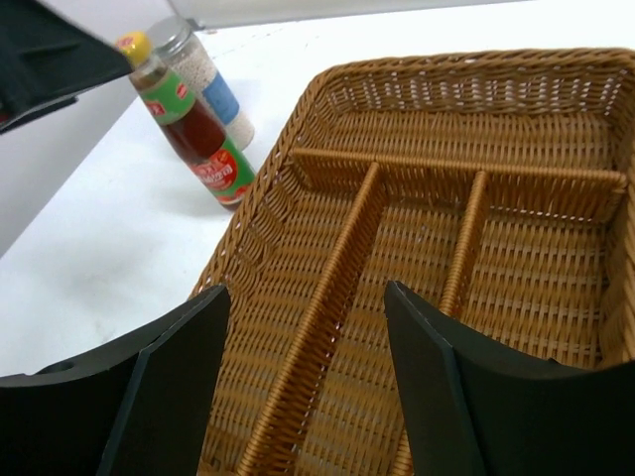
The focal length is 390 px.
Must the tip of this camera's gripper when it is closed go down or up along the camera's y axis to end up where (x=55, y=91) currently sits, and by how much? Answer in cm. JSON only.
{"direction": "up", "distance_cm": 9.9}

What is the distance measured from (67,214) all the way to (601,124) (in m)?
0.64

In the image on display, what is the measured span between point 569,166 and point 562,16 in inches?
8.84

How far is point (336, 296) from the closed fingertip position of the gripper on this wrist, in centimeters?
14.8

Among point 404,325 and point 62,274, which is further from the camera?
point 62,274

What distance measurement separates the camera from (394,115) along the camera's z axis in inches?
16.22

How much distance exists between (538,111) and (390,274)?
0.20 meters

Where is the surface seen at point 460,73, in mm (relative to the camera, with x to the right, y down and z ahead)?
(130, -154, 355)

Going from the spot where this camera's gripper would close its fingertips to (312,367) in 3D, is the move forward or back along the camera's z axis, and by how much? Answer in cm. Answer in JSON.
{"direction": "forward", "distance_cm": 12.7}

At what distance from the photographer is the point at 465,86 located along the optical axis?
0.36 metres

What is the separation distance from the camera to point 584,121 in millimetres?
326

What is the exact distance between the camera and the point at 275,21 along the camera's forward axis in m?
0.65

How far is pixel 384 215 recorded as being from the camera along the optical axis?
35.1 cm

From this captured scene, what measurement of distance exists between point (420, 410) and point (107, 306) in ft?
1.36

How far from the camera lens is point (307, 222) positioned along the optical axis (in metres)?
0.38

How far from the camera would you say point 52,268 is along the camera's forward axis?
0.49 metres

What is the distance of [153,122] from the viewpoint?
0.60 m

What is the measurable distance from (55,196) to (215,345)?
0.59 metres

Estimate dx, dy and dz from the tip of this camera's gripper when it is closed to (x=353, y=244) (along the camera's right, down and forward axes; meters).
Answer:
(0.032, -0.017, 0.153)

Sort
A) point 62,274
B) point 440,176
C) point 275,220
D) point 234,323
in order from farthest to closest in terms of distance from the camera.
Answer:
1. point 62,274
2. point 275,220
3. point 234,323
4. point 440,176

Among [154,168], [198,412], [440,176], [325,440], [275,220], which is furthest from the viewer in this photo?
[154,168]

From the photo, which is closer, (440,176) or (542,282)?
(542,282)

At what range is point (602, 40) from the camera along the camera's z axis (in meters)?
0.39

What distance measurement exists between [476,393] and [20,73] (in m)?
0.24

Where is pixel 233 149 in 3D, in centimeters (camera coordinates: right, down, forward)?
(-8.4, -9.0, 38.3)

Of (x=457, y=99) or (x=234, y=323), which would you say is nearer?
(x=234, y=323)

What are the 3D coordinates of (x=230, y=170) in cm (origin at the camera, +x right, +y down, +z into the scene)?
(-8.8, -7.1, 38.7)
